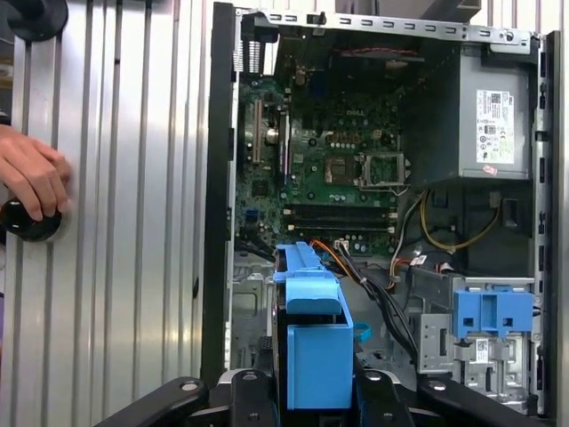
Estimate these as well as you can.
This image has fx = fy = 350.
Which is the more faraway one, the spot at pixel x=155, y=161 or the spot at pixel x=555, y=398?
the spot at pixel x=155, y=161
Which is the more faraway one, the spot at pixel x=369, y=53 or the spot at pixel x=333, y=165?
the spot at pixel x=333, y=165
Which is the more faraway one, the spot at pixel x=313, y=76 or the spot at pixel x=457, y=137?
the spot at pixel x=313, y=76
